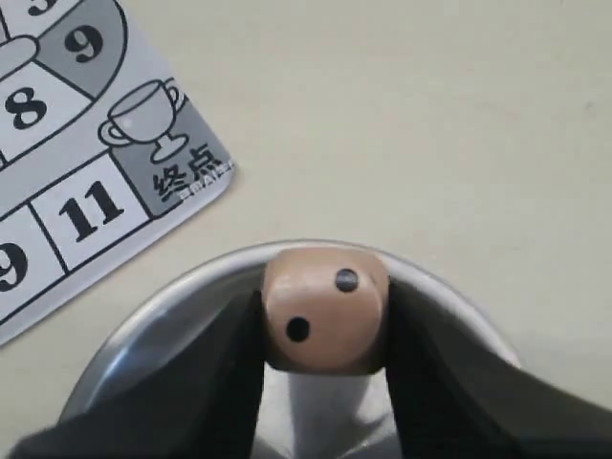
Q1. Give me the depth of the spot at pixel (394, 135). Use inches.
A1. 9.2

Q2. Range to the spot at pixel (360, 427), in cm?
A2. 20.1

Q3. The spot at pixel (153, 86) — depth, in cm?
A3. 24.8

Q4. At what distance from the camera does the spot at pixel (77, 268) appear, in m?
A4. 0.226

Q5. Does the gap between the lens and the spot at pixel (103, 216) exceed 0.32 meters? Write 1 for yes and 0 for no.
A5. 0

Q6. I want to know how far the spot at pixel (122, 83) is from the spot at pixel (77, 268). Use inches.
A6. 3.9

